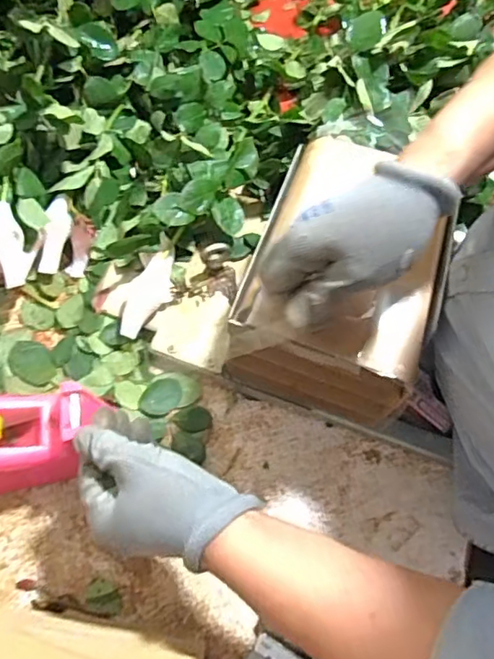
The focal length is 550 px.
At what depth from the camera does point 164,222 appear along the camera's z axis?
1.799ft

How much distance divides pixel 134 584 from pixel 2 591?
0.360ft

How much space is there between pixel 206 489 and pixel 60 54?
1.758 ft

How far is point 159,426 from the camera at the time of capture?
557 mm

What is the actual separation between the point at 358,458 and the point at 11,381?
347mm

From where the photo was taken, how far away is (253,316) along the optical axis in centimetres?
44.2

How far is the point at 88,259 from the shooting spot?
612 millimetres

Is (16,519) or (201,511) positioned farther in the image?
(16,519)

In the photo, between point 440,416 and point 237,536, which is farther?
point 440,416

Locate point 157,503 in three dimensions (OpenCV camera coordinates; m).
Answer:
(-0.058, 0.106, 0.374)

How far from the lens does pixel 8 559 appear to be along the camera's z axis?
51.3 centimetres

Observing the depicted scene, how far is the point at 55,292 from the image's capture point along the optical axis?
23.78 inches

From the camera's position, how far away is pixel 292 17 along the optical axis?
2.659ft

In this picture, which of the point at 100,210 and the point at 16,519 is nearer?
the point at 16,519

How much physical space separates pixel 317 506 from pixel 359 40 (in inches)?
18.25

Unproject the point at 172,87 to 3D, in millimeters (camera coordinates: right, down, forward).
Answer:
(-89, -290, 620)

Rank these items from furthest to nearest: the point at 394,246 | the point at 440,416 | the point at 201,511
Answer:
the point at 440,416 → the point at 201,511 → the point at 394,246

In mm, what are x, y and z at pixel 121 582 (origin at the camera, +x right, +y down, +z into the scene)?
(-108, 209, 512)

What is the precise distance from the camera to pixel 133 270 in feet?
1.970

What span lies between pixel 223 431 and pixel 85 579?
17.0cm

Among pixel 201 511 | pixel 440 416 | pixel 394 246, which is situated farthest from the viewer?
pixel 440 416

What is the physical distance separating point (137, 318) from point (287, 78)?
1.301 feet

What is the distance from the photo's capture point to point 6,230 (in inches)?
21.57
